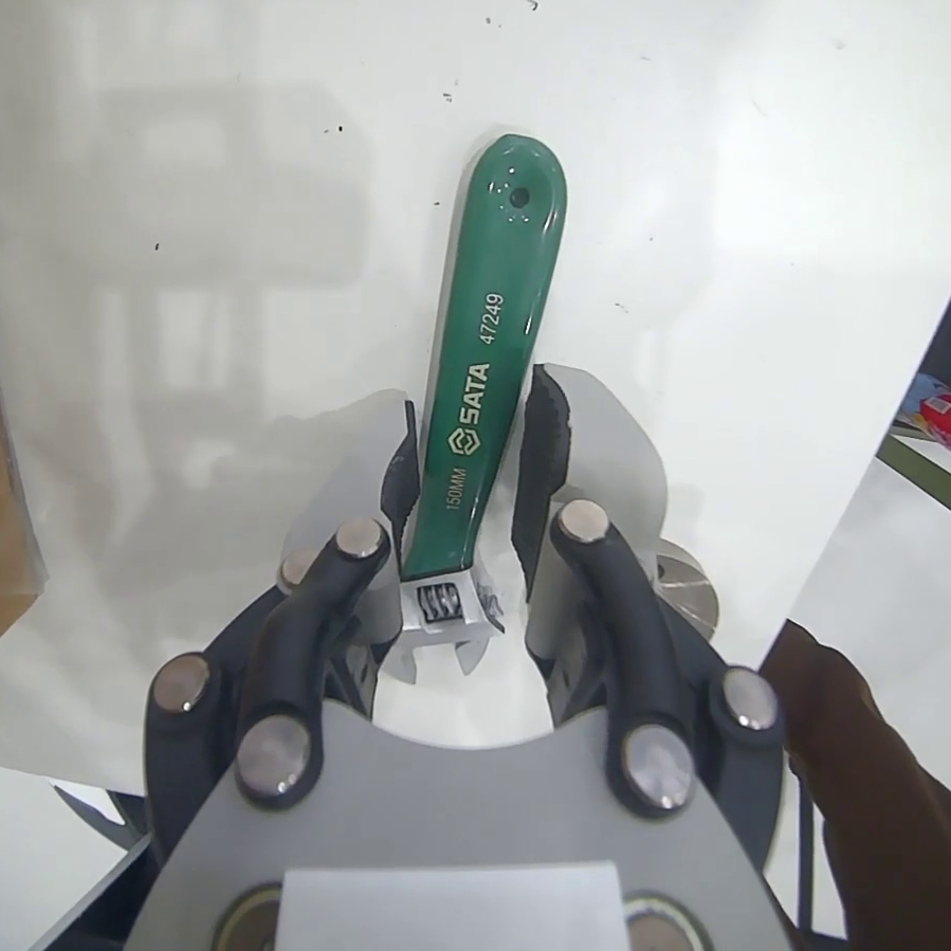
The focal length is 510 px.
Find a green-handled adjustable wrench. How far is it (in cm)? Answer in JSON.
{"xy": [512, 220], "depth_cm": 10.4}
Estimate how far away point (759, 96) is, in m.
0.10
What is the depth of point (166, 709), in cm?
6.5
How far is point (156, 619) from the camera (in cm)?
16.7
